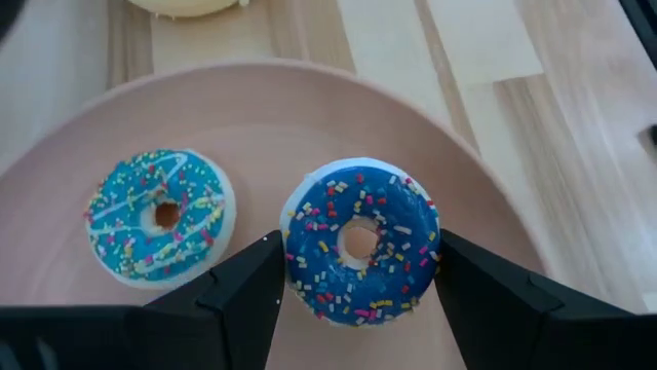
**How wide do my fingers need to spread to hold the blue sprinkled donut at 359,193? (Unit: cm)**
4.0

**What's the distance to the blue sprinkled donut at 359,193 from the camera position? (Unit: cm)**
8.6

